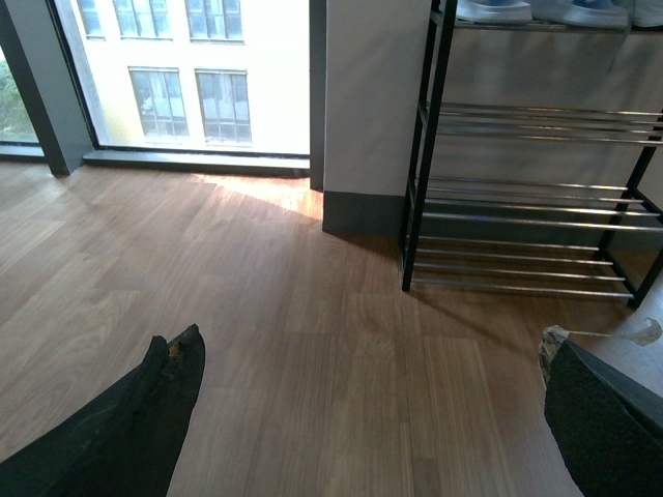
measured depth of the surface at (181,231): 43.6 inches
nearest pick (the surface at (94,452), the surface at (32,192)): the surface at (94,452)
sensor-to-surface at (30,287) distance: 35.4 inches
